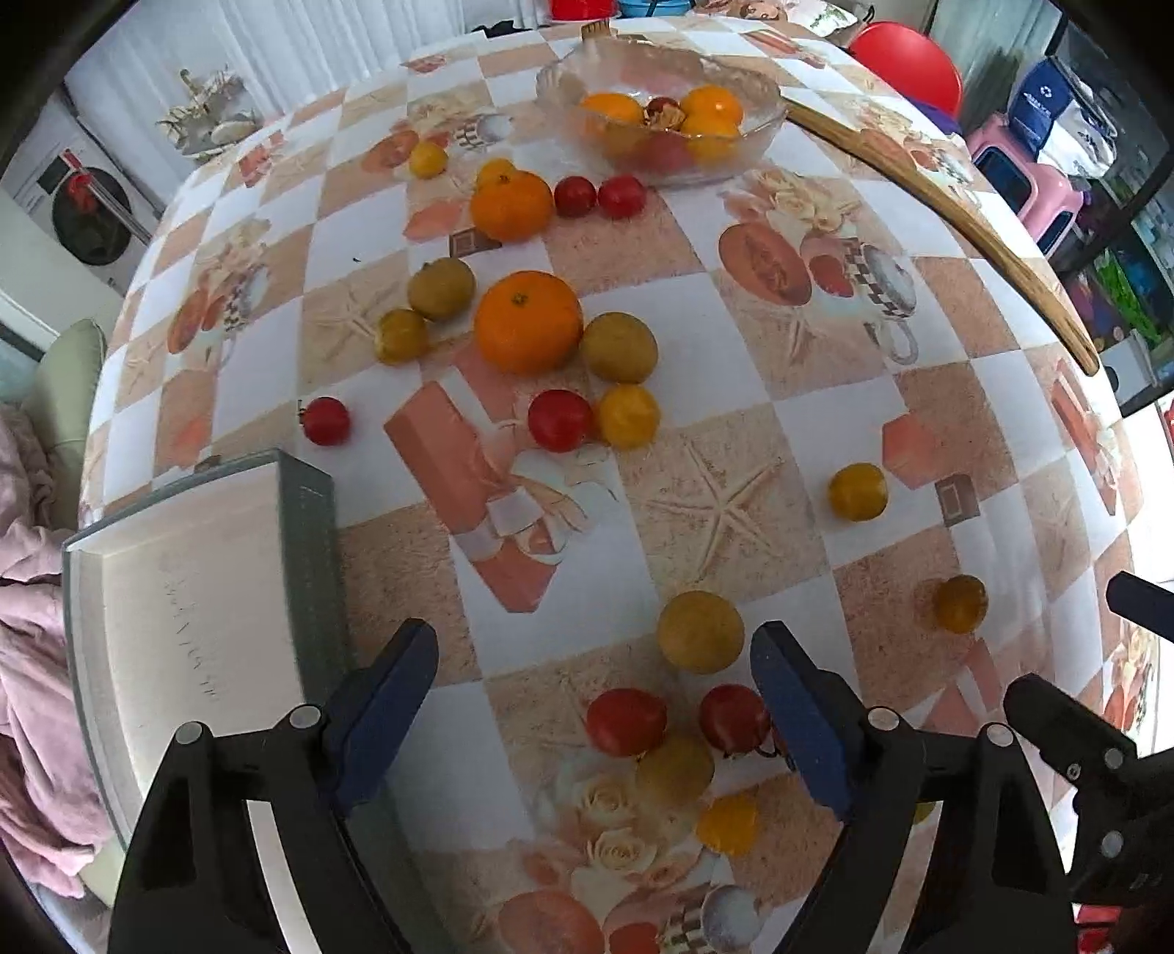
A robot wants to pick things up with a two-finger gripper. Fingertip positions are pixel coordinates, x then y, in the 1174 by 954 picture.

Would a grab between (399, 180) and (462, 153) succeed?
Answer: Yes

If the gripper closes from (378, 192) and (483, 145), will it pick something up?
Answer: Yes

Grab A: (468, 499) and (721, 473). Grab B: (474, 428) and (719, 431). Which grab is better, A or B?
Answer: B

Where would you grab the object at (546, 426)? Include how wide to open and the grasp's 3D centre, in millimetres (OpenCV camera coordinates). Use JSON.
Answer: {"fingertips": [[593, 374], [598, 483]], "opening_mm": 41, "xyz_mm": [1, -26, 155]}

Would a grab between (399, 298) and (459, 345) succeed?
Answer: Yes

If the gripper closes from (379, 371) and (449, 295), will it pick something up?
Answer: No

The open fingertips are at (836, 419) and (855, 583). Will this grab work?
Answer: Yes

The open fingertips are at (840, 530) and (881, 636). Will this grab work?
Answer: No

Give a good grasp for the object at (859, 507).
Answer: [[825, 445], [870, 552]]

